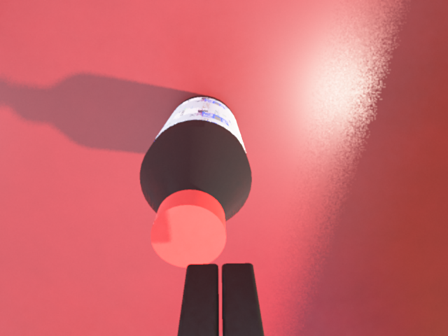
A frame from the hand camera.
Q1. How far apart are the fingertips and the bottle?
A1. approx. 2.4 inches

